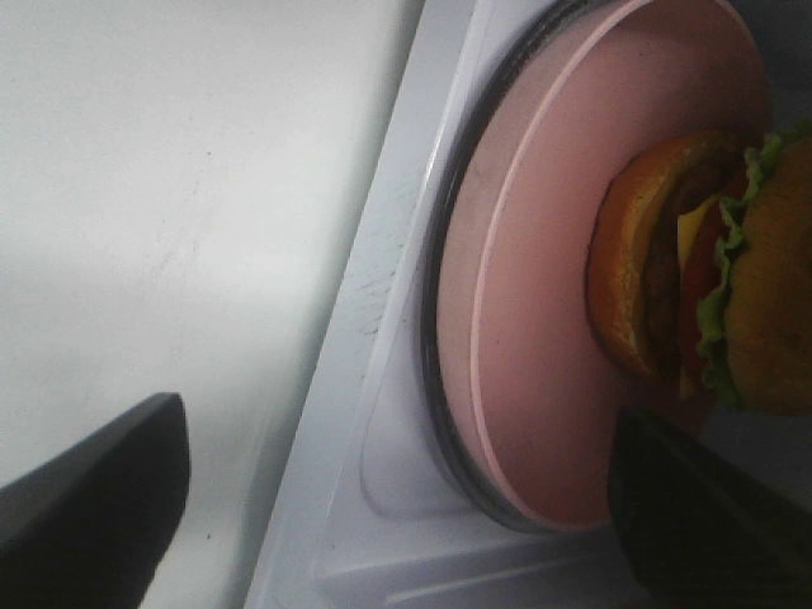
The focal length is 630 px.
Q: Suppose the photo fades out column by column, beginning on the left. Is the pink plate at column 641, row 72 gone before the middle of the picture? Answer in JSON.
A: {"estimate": "no"}
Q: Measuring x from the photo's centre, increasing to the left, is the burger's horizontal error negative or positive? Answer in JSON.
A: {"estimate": "negative"}
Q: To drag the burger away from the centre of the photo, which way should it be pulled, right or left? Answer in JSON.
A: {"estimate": "right"}
